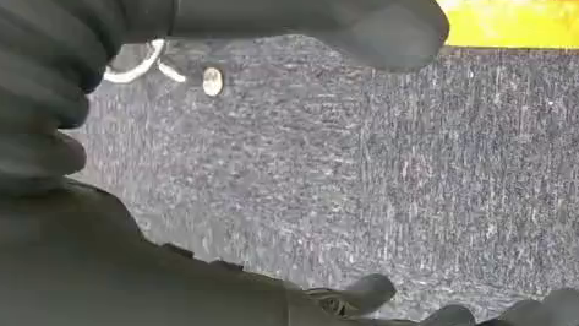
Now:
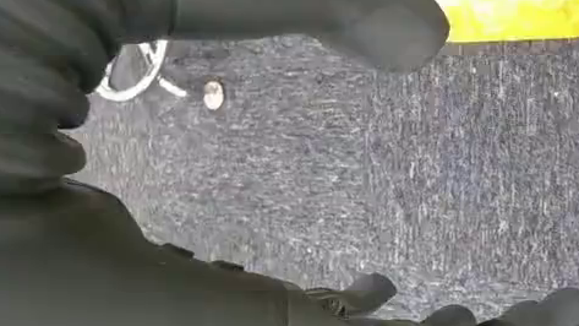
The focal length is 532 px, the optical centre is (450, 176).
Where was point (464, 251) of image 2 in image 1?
[452, 253]
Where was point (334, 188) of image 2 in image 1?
[328, 181]
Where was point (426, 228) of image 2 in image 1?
[416, 227]
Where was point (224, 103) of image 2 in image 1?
[223, 90]
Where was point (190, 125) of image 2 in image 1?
[188, 110]
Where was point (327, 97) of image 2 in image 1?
[324, 91]
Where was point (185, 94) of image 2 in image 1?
[184, 79]
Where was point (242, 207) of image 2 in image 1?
[236, 195]
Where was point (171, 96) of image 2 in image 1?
[170, 80]
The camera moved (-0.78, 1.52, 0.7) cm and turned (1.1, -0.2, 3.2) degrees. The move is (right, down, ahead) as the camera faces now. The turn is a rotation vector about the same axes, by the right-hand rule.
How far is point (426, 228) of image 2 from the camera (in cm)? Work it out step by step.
Match in image 1: (416, 227)
Lens distortion: small
Without the rotation = (416, 227) rotated by (-1.1, 0.2, -3.2) degrees = (421, 239)
Shift in y = 239 - 228 = 11 px
Pixels from centre = 239 - 176 = 63 px
Depth = (focal length * move down - pixels from centre * move ahead) / shift = (532 * 1.52 - 63 * 0.7) / 11 = (808.64 - 44.1) / 11 = 764.54 / 11 = 69.5 cm
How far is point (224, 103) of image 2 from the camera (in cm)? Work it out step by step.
Match in image 1: (223, 90)
Lens distortion: small
Without the rotation = (223, 90) rotated by (-1.1, 0.2, -3.2) degrees = (222, 113)
Shift in y = 113 - 103 = 10 px
Pixels from centre = 113 - 176 = -63 px
Depth = (focal length * move down - pixels from centre * move ahead) / shift = (532 * 1.52 - (-63) * 0.7) / 10 = (808.64 - (-44.1)) / 10 = 852.74 / 10 = 85.3 cm
